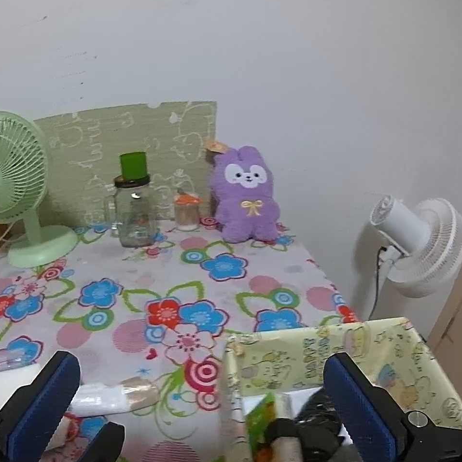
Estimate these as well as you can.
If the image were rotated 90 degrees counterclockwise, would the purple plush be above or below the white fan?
below
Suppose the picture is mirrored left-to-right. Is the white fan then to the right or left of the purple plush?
left
